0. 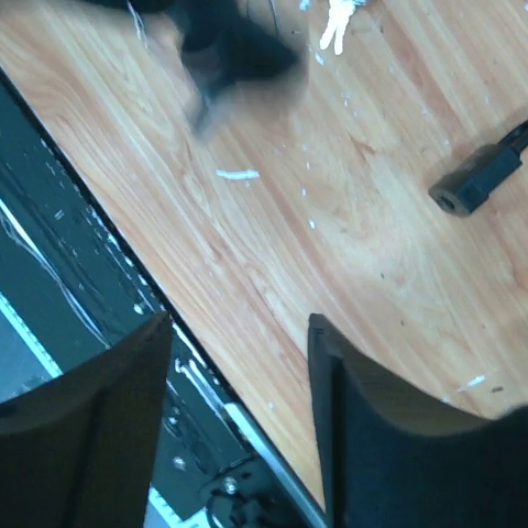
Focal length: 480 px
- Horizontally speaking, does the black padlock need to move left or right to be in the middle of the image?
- left
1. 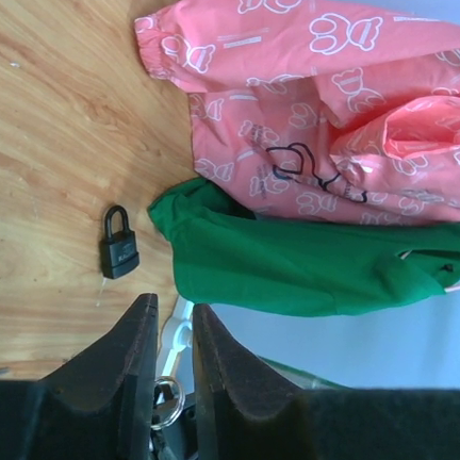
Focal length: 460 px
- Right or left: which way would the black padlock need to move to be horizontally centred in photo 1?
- right
